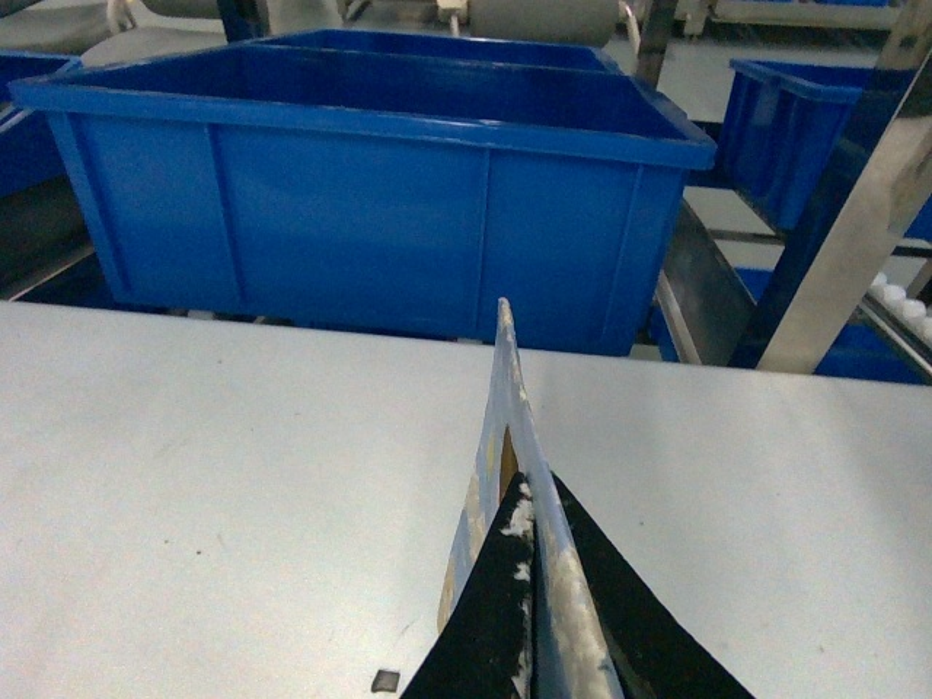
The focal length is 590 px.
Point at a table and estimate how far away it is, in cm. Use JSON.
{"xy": [219, 479], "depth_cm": 31.2}
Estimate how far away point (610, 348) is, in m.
0.459
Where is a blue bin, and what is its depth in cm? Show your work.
Location: (363, 188)
Endpoints: (59, 149), (678, 209)
Size in pixels = √((678 − 59)² + (209 − 149)²) = 622 px
Actual size ≈ 43.6 cm
Depth = focal length × actual size ÷ size in pixels = 590 × 43.6 ÷ 622 = 41.4 cm
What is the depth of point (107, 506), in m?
0.297
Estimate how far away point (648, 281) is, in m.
0.429
